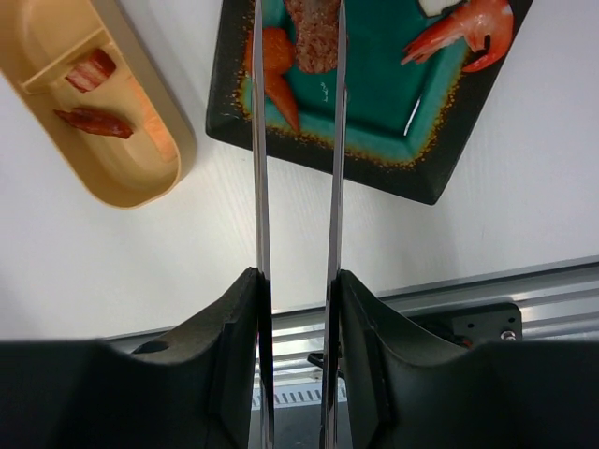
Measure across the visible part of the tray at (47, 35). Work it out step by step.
True span ≈ 10.6 cm
Edges: (39, 123), (148, 60)
Span in pixels = √((148 - 39)² + (123 - 60)²) = 126 px
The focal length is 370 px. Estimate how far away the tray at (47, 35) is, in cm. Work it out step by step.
Depth = focal length × true span / span in pixels = 370 × 10.6 / 126 = 31.1 cm
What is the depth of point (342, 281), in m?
0.127
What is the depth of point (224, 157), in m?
0.341
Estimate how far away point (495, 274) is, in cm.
36.4
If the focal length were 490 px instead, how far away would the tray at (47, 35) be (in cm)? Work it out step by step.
Depth = focal length × true span / span in pixels = 490 × 10.6 / 126 = 41.2 cm
